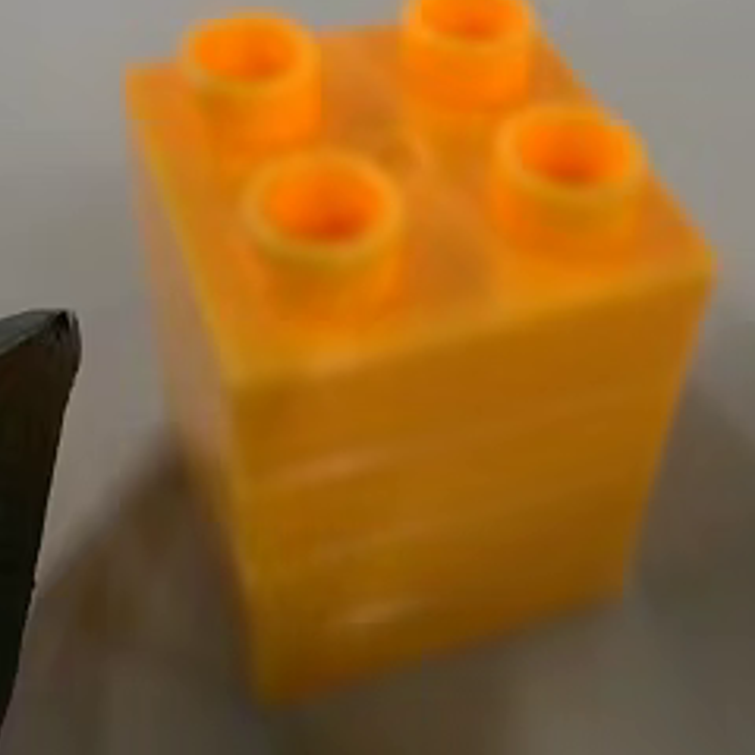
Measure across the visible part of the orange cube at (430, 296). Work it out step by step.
Physical size ≈ 5.3 cm
Edges: (350, 28), (528, 621)
Apparent size = sqrt((528 - 350)^2 + (621 - 28)^2) = 619 px
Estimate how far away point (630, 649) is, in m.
0.10
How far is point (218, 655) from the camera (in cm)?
10.5
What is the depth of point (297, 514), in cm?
8.7
